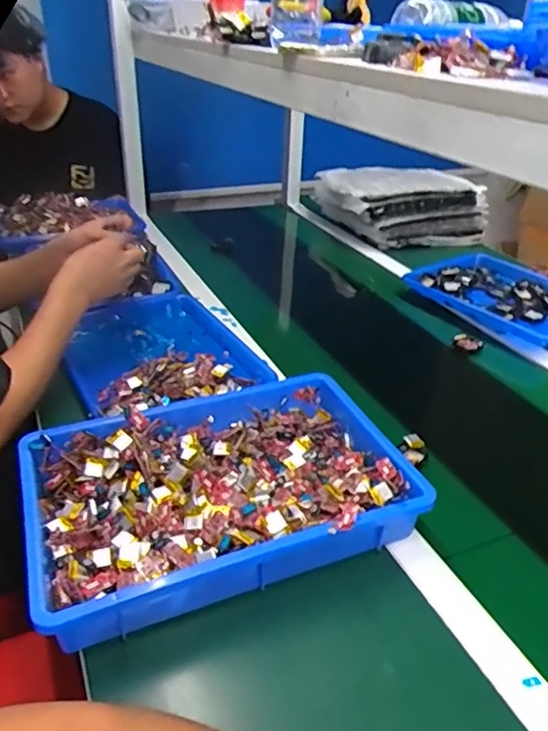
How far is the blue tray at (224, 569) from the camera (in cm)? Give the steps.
Edges: (29, 614), (426, 479)
True size ≈ 43.0 cm
Size in pixels = √((426 - 29)² + (614 - 479)²) = 419 px
Focal length ≈ 570 px
Distance = focal length · true size / size in pixels = 570 · 43.0 / 419 = 58.5 cm
